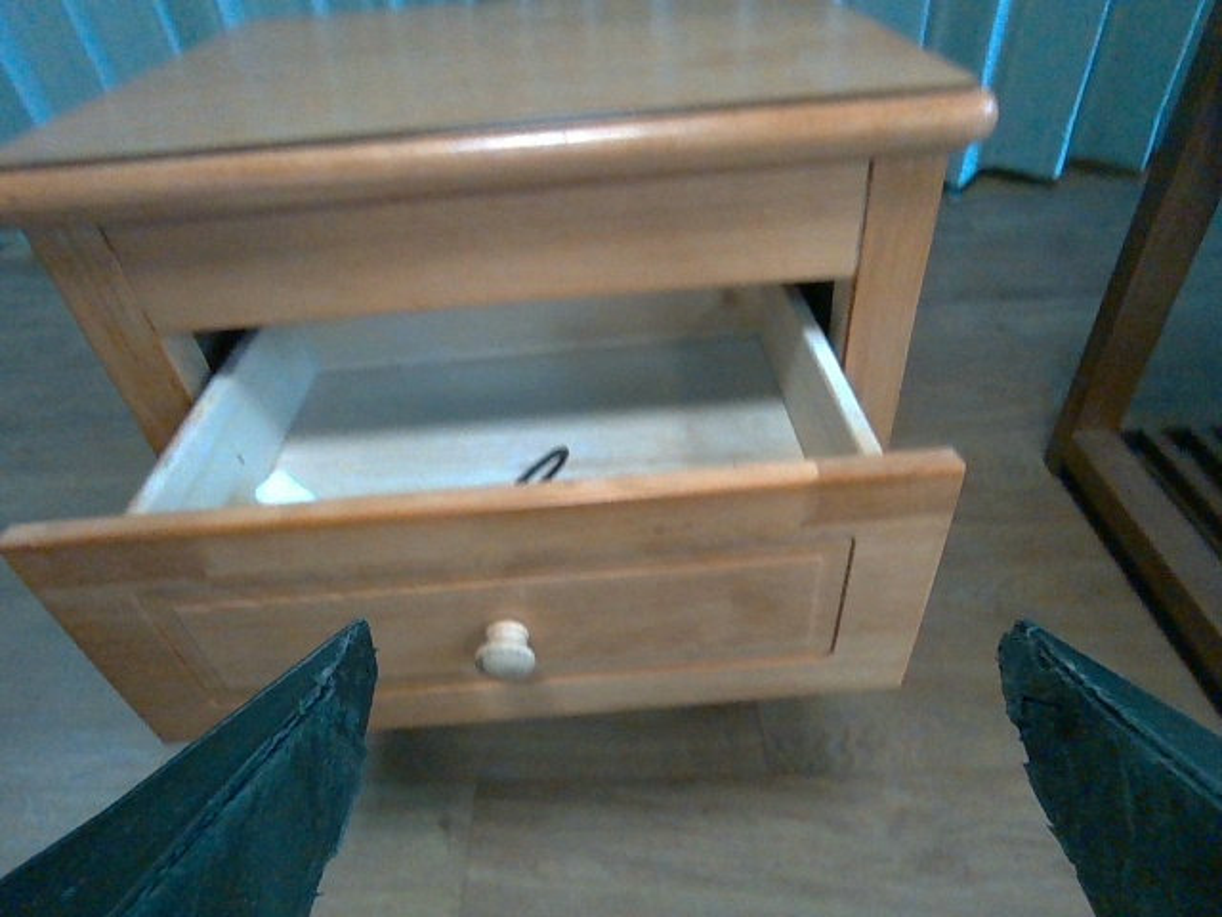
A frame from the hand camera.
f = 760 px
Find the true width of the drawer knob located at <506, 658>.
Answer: 22 millimetres
